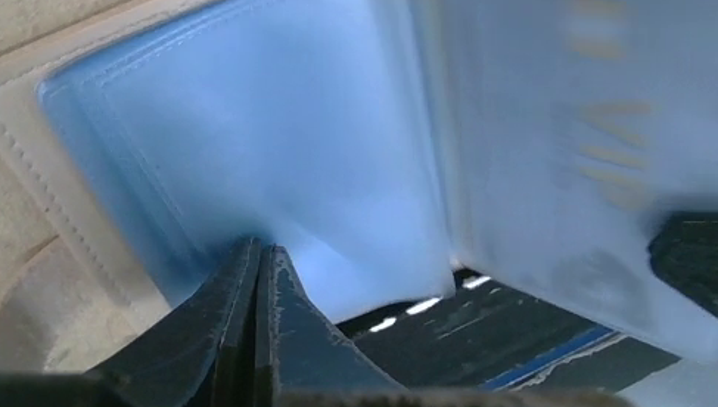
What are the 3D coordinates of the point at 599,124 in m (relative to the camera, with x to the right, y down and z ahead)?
(0.043, -0.014, 0.117)

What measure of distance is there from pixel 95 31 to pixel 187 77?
18 millimetres

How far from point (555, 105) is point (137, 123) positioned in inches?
3.07

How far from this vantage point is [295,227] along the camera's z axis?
0.146 metres

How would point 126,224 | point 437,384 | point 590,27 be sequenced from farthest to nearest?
point 437,384
point 126,224
point 590,27

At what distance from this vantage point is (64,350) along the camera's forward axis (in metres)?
0.149

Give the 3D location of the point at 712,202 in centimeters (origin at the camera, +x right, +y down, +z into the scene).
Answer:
(6.0, 0.0, 11.5)

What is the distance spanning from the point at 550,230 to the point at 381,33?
56 mm

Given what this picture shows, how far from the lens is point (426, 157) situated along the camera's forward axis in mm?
148

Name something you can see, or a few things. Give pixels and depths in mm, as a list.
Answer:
- card (603, 102): 114 mm

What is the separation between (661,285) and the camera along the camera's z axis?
0.132 m

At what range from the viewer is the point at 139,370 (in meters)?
0.075

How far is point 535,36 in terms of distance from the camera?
0.113m

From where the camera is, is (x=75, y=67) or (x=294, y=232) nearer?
(x=75, y=67)

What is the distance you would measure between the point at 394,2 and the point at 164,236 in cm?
6.8

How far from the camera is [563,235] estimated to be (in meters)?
0.140

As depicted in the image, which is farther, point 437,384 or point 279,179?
point 437,384

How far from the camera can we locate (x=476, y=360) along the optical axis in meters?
0.228
